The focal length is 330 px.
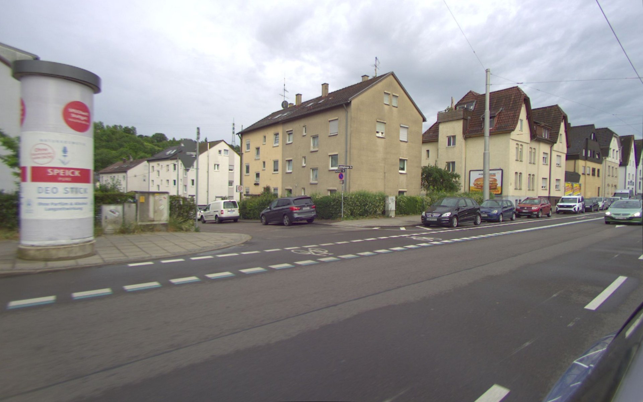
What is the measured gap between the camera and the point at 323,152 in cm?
2765

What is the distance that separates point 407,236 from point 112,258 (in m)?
9.66

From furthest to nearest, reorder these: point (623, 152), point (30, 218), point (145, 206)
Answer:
point (623, 152), point (145, 206), point (30, 218)

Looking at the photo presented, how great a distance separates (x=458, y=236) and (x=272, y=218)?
1094 centimetres

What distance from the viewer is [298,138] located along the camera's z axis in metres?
30.5

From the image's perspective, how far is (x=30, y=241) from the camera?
727 cm

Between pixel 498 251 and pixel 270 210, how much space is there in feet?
44.4

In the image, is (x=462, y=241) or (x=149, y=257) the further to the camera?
(x=462, y=241)

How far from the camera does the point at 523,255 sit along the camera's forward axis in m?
8.87

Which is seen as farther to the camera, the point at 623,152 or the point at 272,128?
the point at 623,152

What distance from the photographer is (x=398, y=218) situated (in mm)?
20820

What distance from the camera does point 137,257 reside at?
7.90 metres

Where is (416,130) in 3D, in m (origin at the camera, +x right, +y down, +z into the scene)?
(8.92, -5.74, 29.82)

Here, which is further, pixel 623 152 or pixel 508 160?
pixel 623 152

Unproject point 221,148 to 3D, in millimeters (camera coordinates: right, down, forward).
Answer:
(-16767, -8261, 58297)

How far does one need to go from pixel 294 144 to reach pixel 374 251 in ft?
75.2

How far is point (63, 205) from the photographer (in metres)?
7.44

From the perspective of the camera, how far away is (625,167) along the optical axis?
235 feet

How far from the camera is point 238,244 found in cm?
1081

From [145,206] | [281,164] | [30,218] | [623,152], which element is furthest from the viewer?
[623,152]

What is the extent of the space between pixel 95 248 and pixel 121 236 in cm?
218

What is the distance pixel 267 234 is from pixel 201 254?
18.0 ft

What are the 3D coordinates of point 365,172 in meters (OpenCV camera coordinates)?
(3.78, -1.88, 25.97)
